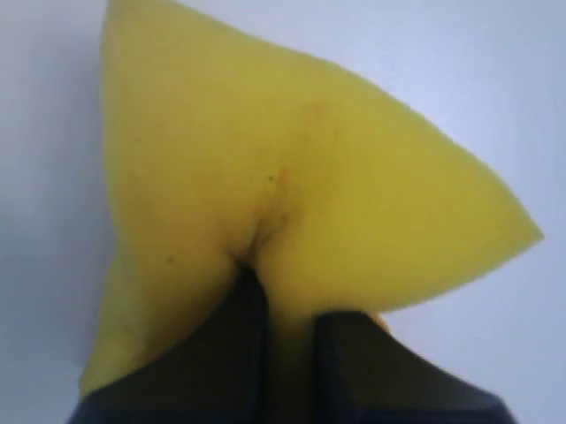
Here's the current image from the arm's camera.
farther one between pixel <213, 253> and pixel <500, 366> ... pixel <500, 366>
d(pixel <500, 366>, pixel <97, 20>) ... 202mm
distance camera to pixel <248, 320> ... 84mm
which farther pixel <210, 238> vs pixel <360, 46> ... pixel <360, 46>
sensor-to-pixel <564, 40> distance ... 165mm
